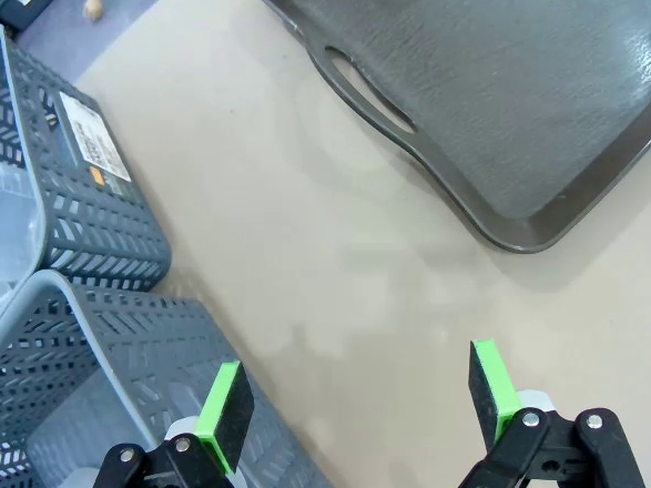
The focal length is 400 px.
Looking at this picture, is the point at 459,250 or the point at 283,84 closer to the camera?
the point at 459,250

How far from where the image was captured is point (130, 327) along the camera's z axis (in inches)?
6.65

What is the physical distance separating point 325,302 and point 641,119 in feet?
0.830

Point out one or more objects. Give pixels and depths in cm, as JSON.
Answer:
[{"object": "tray", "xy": [495, 100], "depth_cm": 23.4}]

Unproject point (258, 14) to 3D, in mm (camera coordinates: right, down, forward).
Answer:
(-53, -184, 285)

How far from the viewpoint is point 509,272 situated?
227mm

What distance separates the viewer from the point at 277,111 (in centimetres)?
27.1

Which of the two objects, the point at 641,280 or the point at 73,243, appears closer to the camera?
the point at 73,243

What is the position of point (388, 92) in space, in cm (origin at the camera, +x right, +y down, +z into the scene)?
(4.2, -9.9, 25.0)

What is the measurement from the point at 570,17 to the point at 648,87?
0.254ft

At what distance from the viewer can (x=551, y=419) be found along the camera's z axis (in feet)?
0.286

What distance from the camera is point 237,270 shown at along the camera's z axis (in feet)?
0.870

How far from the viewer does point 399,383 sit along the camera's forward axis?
23.4 centimetres

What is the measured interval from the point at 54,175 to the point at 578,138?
31.4 cm

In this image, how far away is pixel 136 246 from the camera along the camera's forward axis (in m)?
0.233

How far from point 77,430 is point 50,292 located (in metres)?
0.208

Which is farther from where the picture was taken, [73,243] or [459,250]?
[459,250]

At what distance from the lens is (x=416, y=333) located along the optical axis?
0.774 feet
